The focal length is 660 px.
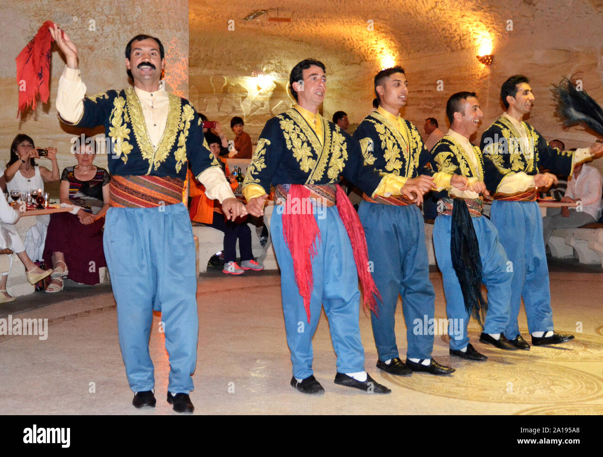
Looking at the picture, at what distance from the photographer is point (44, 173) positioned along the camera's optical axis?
684 centimetres

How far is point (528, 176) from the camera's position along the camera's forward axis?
443 cm

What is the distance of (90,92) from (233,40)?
720 cm

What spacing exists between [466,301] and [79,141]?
14.0 ft

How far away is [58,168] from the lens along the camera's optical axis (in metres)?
6.80

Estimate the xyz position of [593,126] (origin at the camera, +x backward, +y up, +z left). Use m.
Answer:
(-4.81, 0.74, -2.12)

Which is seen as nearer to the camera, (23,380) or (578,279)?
(23,380)

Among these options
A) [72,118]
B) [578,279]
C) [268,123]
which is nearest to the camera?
[72,118]

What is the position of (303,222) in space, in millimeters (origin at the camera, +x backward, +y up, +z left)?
(-3461, 33, -9)

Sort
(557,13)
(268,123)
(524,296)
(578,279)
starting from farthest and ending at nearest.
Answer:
(557,13)
(578,279)
(524,296)
(268,123)

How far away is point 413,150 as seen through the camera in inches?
153

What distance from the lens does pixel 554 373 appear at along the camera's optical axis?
3893 millimetres

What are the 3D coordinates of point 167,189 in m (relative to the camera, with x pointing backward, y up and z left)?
(-3.21, 0.19, 0.65)

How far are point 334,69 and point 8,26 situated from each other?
811cm

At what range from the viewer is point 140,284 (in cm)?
314

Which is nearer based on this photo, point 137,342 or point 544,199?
point 137,342

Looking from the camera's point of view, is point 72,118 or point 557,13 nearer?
point 72,118

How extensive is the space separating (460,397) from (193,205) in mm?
4567

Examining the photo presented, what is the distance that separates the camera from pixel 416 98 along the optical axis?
11453 millimetres

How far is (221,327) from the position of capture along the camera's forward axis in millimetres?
4938

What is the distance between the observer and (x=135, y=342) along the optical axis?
3.18 m

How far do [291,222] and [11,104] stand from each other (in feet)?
16.4

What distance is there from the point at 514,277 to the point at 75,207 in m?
4.06
